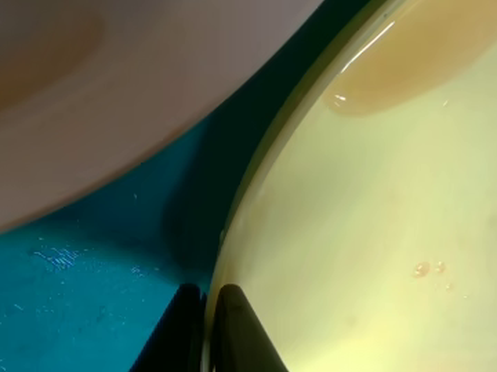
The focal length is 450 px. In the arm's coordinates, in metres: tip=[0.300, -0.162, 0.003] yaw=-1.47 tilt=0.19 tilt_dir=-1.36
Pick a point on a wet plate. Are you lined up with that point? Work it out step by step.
Wet plate: pixel (456, 201)
Going straight down, the gripper lands at: (199, 284)
Gap right in the picture ≈ 0.060 m
Gap up in the picture ≈ 0.016 m
Picture right, in the arm's axes = (cos(yaw), sin(yaw)) = (cos(-1.47), sin(-1.47)) = (0.101, -0.995)
Picture up, in the arm's axes = (-sin(yaw), cos(yaw)) = (0.995, 0.101)
Move = gap right · picture right + gap up · picture up = 0.060 · (0.101, -0.995) + 0.016 · (0.995, 0.101) = (0.022, -0.058) m
Goal = tip + move = (0.300, -0.162) + (0.022, -0.058) = (0.322, -0.220) m
Distance to move = √(0.022² + (-0.058)²) = 0.062 m
Lined up (within 0.02 m)? 0.062 ≥ 0.02, so no
